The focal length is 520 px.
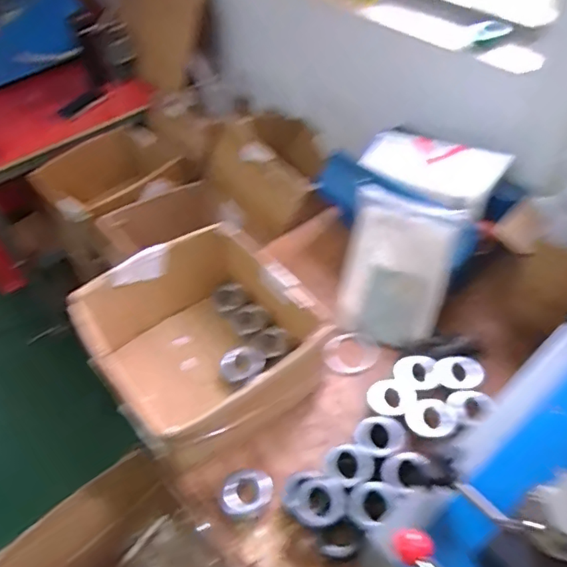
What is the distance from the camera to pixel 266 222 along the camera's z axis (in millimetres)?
1263

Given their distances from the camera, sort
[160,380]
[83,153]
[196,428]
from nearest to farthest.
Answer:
1. [196,428]
2. [160,380]
3. [83,153]

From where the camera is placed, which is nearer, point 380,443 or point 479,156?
point 380,443

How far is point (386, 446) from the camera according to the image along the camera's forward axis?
801 mm

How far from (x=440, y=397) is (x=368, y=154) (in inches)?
21.26

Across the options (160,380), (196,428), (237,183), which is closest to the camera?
(196,428)

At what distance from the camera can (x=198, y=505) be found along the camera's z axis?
2.774 feet

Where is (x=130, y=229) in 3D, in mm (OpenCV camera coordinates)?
(-386, -138, 1304)

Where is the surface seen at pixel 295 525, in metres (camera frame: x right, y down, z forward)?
(0.018, 0.372, 0.794)

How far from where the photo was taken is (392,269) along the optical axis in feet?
3.156

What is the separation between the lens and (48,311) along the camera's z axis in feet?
5.898

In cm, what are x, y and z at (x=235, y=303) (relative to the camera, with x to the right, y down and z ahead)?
(-9.9, 4.0, 106.0)

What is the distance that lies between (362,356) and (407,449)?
23.9 cm

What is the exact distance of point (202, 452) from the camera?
2.589ft

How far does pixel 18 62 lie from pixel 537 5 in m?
1.595

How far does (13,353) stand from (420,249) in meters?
1.558

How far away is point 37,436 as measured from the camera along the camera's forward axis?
1919 millimetres

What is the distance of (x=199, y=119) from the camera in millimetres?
1393

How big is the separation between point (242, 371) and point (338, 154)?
53.2 cm

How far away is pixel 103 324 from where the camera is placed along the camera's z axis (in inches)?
38.08

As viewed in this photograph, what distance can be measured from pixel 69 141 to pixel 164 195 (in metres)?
0.412

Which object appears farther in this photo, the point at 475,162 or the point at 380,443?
the point at 475,162

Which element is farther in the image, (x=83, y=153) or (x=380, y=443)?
(x=83, y=153)
